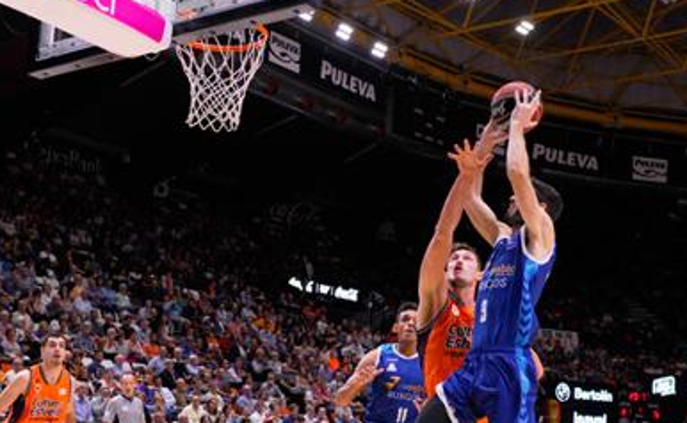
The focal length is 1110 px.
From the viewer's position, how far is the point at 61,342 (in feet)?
27.7

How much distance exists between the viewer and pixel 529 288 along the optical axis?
5284 millimetres

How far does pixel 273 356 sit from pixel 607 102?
14.7m

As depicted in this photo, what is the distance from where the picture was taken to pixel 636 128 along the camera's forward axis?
34326 mm

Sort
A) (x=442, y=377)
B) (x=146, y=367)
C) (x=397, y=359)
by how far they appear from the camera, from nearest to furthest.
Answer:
(x=442, y=377) < (x=397, y=359) < (x=146, y=367)

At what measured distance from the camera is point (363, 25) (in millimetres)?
28506

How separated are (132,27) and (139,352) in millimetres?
13068

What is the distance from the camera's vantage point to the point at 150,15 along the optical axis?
8.10 m

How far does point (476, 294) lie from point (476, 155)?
2.63ft

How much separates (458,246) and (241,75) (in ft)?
31.8

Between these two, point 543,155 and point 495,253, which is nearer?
point 495,253

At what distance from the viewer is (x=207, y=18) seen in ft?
33.0

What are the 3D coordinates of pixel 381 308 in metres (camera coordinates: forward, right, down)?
(32.96, 1.13, 2.88)

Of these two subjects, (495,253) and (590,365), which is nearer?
(495,253)

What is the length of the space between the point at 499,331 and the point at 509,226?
82 centimetres

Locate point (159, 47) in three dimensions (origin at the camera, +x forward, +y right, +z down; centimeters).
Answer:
(817, -136, -121)

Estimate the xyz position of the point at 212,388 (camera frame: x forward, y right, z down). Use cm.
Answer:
(2029, -240, 325)

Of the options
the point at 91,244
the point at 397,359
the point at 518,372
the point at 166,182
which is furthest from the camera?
the point at 166,182

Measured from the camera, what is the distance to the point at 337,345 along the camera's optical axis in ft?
90.7

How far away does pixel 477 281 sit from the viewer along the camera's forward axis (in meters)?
6.10

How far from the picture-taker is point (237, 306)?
86.2 ft

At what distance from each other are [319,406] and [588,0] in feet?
38.8

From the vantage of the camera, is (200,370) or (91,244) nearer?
(200,370)
